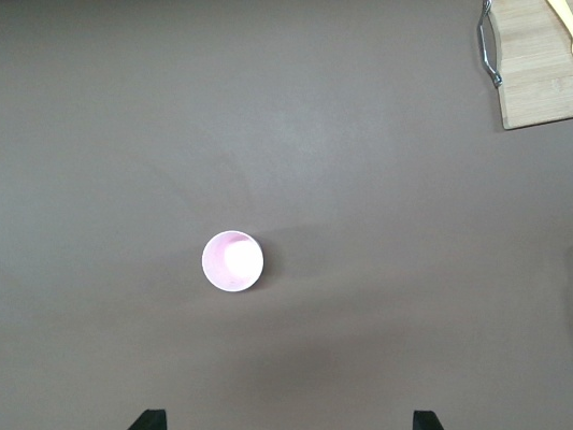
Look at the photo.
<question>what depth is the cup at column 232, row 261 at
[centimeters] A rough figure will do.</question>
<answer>60 centimeters, roughly.</answer>
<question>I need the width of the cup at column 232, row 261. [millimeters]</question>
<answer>My estimate is 85 millimeters.</answer>
